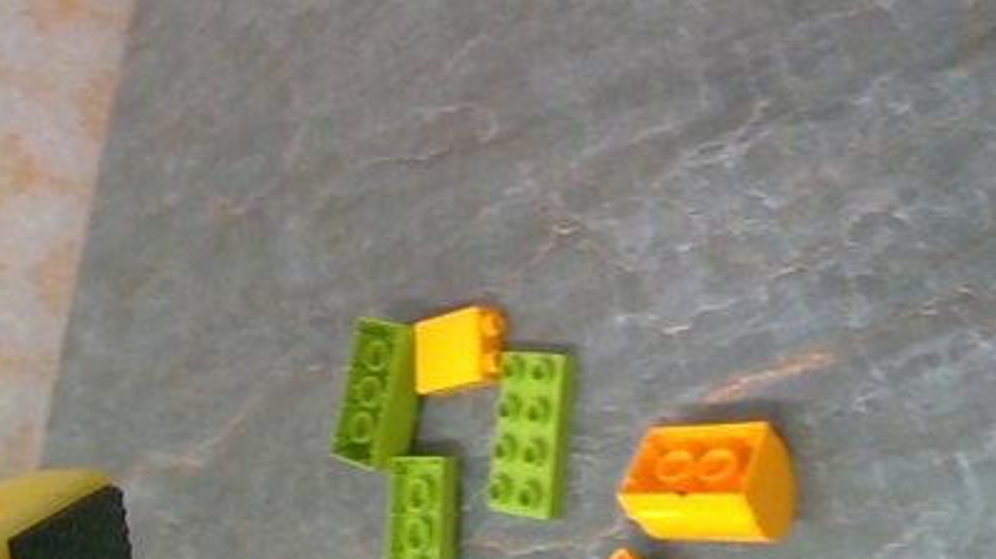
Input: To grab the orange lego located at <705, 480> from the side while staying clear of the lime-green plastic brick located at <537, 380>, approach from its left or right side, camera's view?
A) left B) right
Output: B)
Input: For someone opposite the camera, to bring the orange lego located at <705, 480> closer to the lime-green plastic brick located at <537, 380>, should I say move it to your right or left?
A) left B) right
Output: B)
